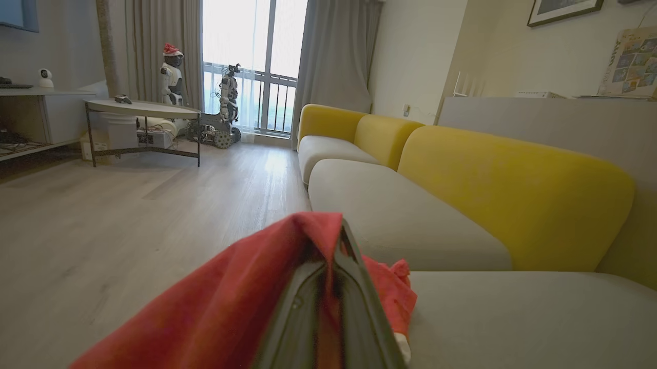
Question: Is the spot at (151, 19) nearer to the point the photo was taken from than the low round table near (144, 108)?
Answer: No.

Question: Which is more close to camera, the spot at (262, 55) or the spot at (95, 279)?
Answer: spot at (95, 279)

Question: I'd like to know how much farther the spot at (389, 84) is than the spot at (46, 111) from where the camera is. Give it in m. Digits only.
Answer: 1.39

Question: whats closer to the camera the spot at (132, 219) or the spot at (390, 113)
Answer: spot at (132, 219)

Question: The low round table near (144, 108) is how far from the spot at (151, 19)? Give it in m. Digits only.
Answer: 1.87

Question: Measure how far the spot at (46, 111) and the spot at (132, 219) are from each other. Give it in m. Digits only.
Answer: 1.11

